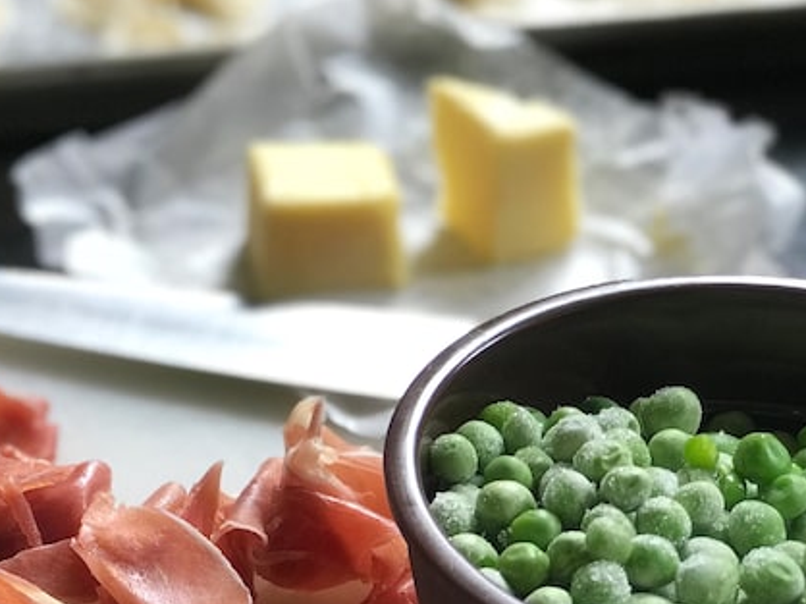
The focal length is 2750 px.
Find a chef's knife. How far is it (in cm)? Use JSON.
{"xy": [157, 323], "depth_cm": 57.9}
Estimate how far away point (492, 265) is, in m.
0.610
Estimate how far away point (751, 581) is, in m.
0.443
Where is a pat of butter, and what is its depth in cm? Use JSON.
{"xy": [504, 170], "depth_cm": 59.7}
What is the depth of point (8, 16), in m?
0.748
